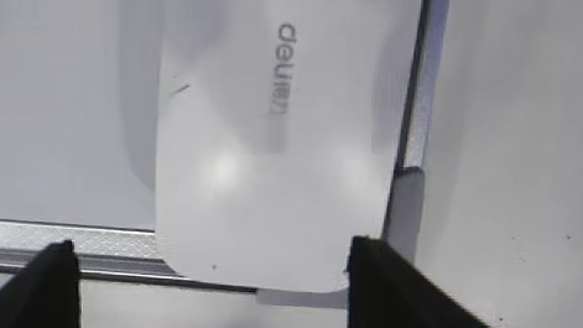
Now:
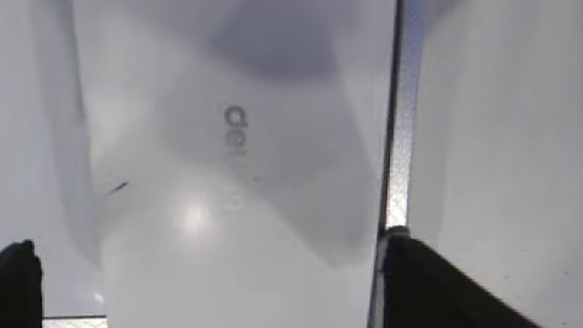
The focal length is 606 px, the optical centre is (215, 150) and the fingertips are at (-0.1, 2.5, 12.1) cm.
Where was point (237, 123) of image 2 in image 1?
[287, 38]
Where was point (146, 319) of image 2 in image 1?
[191, 219]
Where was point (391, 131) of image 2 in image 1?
[416, 71]
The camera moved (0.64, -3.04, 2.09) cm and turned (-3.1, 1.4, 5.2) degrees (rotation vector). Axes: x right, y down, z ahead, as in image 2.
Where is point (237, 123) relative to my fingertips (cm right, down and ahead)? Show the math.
Same point in image 1: (287, 38)
Lens distortion: small
With the camera's turn undone = (287, 38) rotated by (3.1, -1.4, -5.2) degrees = (261, -1)
Shift in y = -1 − 123 = -124 px
Pixels from centre = -1 − 150 = -151 px
Depth = (focal length × move down − pixels from centre × move ahead) / shift = (606 × (-3.04) − (-151) × 2.09) / (-124) = (-1842.24 − (-315.59)) / (-124) = -1526.65 / (-124) = 12.3 cm
Right of the camera = (x − centre x) × depth / focal length = (237 − 215) × 12.3 / 606 = 0.4 cm
Down from the camera = (y − centre y) × depth / focal length = (123 − 150) × 12.3 / 606 = -0.5 cm
Offset = (right, down, depth) − fingertips = (0.4, -0.5, 12.3) − (-0.1, 2.5, 12.1) = (0.5, -3.0, 0.2) cm
Would the fingertips close on that exact spot? no
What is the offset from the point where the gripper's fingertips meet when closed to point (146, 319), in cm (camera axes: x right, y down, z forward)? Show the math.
Same point in image 1: (191, 219)
Lens distortion: small
With the camera's turn undone = (191, 219) rotated by (3.1, -1.4, -5.2) degrees = (181, 189)
Shift in y = 189 − 319 = -130 px
Pixels from centre = 189 − 150 = 39 px
Depth = (focal length × move down − pixels from centre × move ahead) / shift = (606 × (-3.04) − 39 × 2.09) / (-130) = (-1842.24 − 81.51) / (-130) = -1923.75 / (-130) = 14.8 cm
Right of the camera = (x − centre x) × depth / focal length = (146 − 215) × 14.8 / 606 = -1.7 cm
Down from the camera = (y − centre y) × depth / focal length = (319 − 150) × 14.8 / 606 = 4.1 cm
Offset = (right, down, depth) − fingertips = (-1.7, 4.1, 14.8) − (-0.1, 2.5, 12.1) = (-1.6, 1.6, 2.7) cm
Would the fingertips close on that exact spot? no
